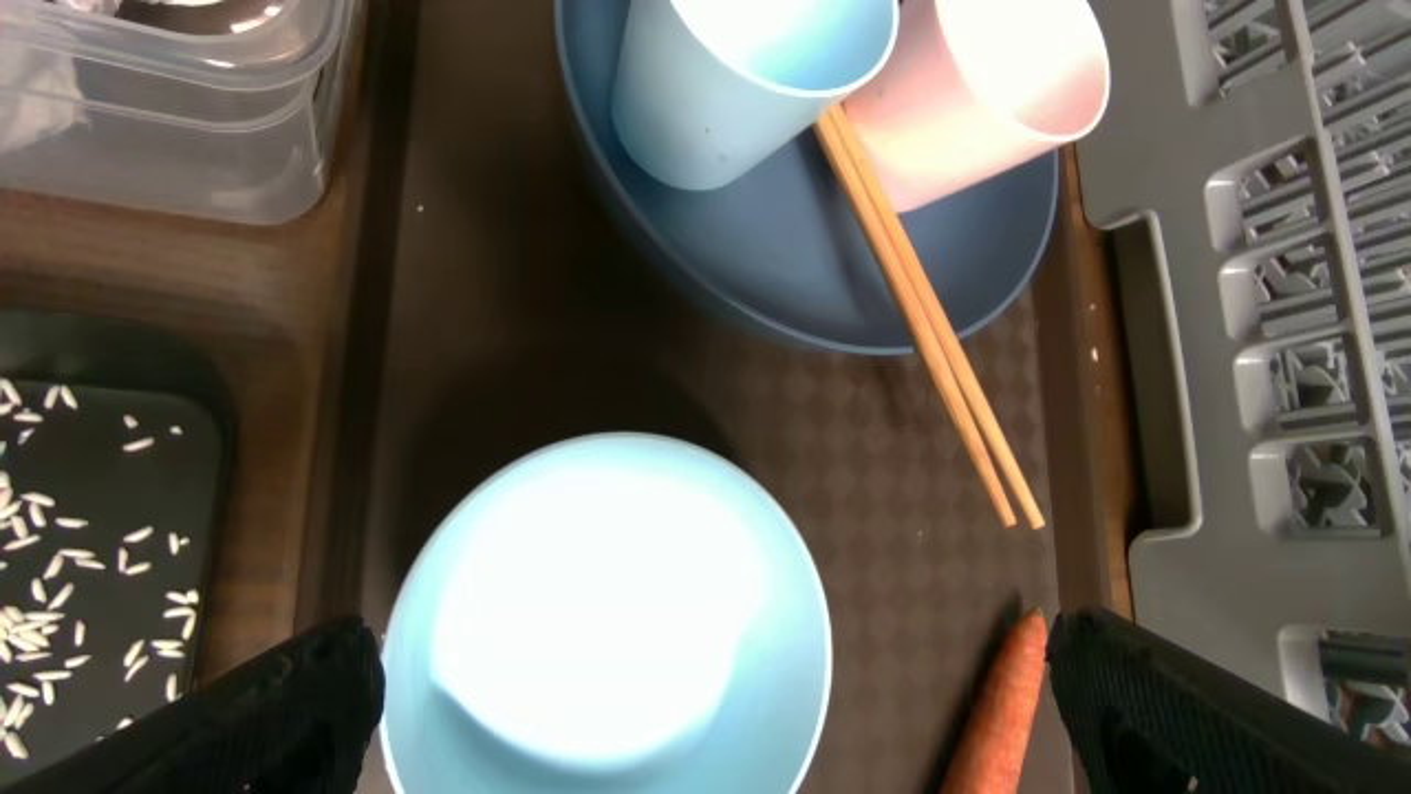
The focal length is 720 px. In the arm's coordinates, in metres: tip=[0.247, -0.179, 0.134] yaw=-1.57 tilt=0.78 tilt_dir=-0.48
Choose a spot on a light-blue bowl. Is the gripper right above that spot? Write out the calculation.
Light-blue bowl: pixel (609, 649)
Where the gripper would land: (518, 597)
Offset right in the picture ≈ 0.029 m
Offset up in the picture ≈ -0.017 m
Picture right, in the arm's axes = (cos(yaw), sin(yaw)) = (cos(-1.57), sin(-1.57)) = (0.001, -1.000)
Picture up, in the arm's axes = (-sin(yaw), cos(yaw)) = (1.000, 0.001)
Move = offset right · picture right + offset up · picture up = 0.029 · (0.001, -1.000) + (-0.017) · (1.000, 0.001) = (-0.017, -0.029) m
Target = tip + move = (0.247, -0.179) + (-0.017, -0.029) = (0.230, -0.208) m
Distance to move = √((-0.017)² + (-0.029)²) = 0.034 m
Lined up (within 0.02 m)? 0.034 ≥ 0.02, so no
